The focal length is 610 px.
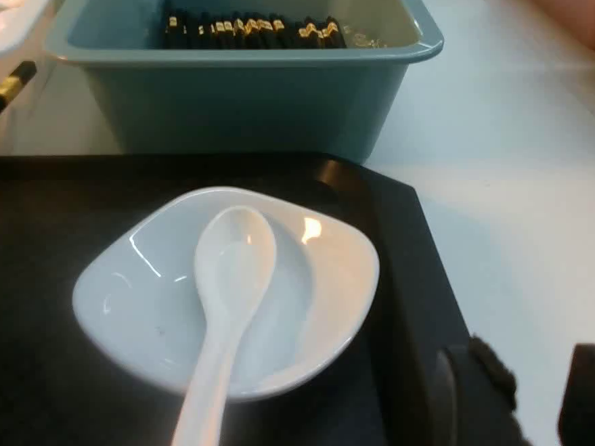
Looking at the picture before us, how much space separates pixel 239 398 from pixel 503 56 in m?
0.440

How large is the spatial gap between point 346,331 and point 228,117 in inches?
7.17

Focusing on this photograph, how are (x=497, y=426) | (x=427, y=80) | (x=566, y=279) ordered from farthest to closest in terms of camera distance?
1. (x=427, y=80)
2. (x=566, y=279)
3. (x=497, y=426)

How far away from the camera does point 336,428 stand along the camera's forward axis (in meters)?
0.254

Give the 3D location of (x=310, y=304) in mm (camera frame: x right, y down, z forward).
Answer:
(6, 36, 270)

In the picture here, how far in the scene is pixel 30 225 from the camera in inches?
14.07

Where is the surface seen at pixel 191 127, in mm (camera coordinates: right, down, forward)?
(-66, -60, 383)

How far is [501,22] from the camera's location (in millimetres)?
610

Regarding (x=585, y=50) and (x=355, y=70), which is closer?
(x=355, y=70)

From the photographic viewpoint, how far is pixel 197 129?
1.262 ft

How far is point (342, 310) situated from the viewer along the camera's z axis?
25.6cm

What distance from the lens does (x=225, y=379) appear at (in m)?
0.227

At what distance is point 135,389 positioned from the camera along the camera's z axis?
269mm

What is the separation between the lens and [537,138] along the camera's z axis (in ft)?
1.462

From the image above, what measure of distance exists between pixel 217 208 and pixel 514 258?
0.560 feet

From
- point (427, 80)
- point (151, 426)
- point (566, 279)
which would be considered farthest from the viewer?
point (427, 80)

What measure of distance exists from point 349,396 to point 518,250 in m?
0.149

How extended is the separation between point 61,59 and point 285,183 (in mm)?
147

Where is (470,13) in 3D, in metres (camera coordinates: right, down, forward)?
(0.176, -0.214, 0.630)

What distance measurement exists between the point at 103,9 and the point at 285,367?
305 mm

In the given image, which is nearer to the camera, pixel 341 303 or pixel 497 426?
pixel 497 426

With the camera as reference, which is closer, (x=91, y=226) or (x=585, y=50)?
(x=91, y=226)

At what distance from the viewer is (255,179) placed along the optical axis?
39.5 centimetres
